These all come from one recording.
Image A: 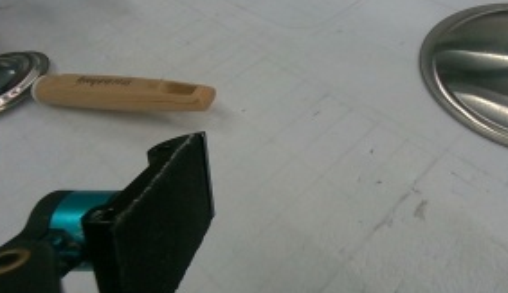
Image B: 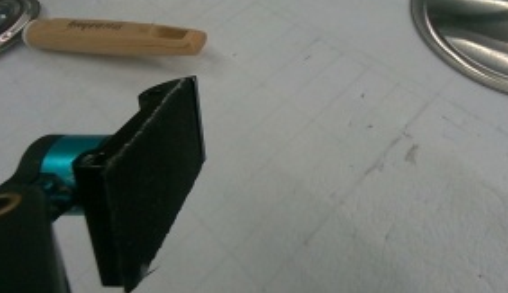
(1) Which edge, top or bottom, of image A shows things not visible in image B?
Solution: Top.
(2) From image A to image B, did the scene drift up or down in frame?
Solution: Up.
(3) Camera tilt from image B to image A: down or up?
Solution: Up.
